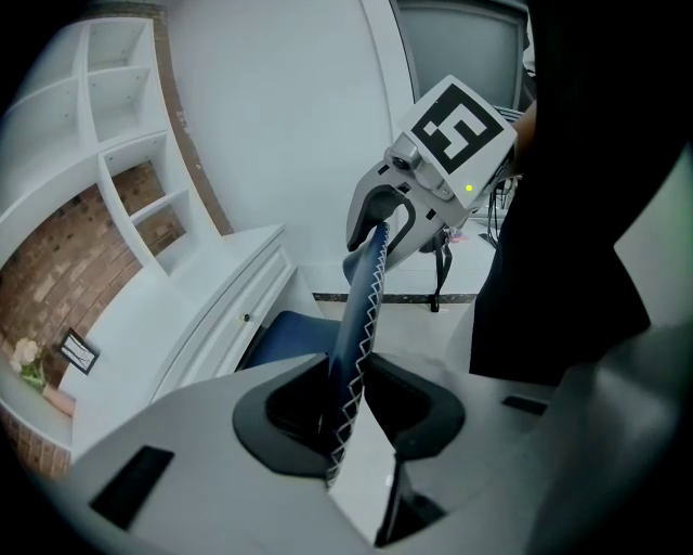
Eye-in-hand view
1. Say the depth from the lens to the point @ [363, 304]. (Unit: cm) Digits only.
12.0
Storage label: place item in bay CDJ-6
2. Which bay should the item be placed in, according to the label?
Bay CDJ-6
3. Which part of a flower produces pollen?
The anther
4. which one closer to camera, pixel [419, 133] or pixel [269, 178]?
pixel [419, 133]
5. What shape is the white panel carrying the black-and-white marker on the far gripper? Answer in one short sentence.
It is roughly square.
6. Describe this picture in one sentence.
A fisheye view from a gripper shows its jaws and another gripper holding a dark blue item with white zigzag stitching, in a room with white shelves and a desk.
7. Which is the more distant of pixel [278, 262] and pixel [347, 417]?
pixel [278, 262]
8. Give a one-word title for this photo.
Gripping
